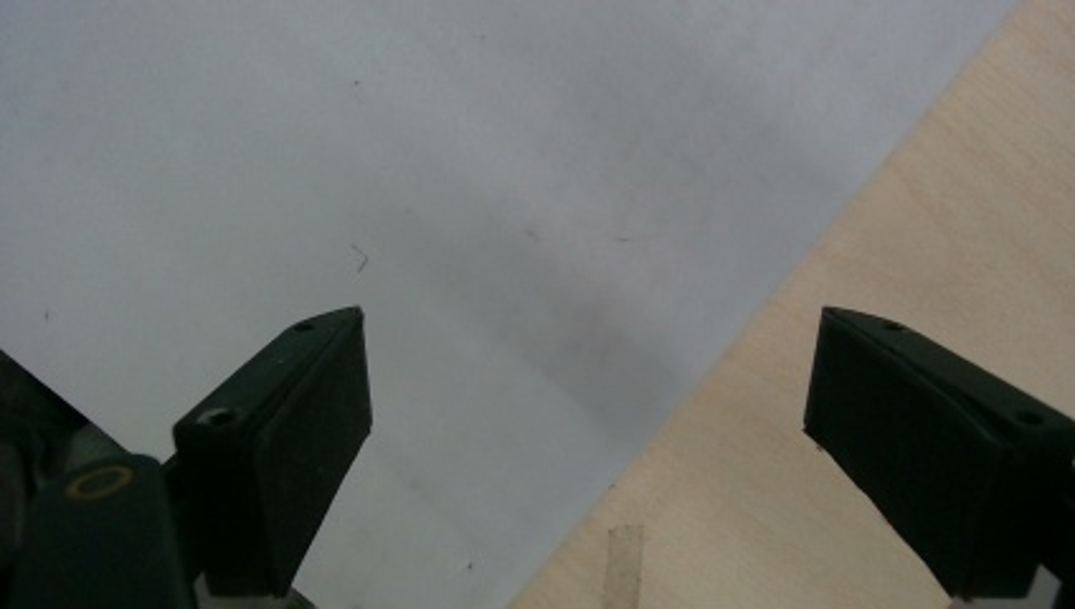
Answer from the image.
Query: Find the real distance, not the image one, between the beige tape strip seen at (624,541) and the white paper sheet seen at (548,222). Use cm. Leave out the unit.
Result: 12
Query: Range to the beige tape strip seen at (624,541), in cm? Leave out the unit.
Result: 19
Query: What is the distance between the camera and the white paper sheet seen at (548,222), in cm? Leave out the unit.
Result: 17
